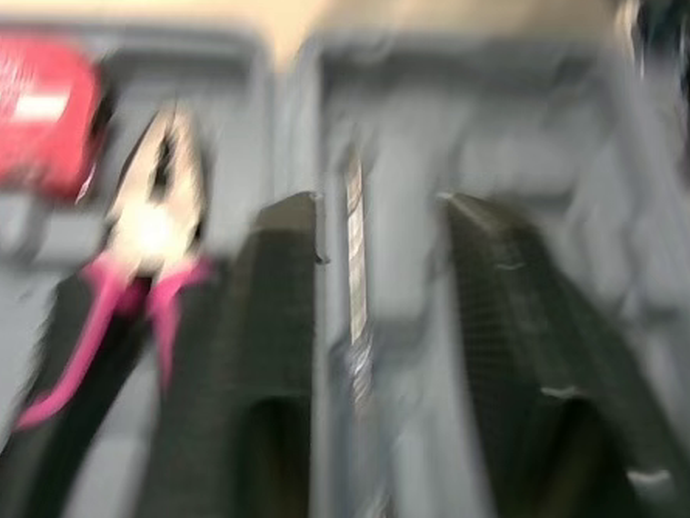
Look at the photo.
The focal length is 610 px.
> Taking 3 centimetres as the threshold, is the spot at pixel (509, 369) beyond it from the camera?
Yes.
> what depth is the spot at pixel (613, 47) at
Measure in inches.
It's 8.1 inches away.
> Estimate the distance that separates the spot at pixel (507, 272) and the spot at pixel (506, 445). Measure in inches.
Just about 0.8 inches.
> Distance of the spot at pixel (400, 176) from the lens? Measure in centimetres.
Around 18.2 centimetres.
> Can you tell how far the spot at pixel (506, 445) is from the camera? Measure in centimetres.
The spot at pixel (506, 445) sits about 6.5 centimetres away.
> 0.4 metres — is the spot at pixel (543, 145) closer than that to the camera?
Yes.
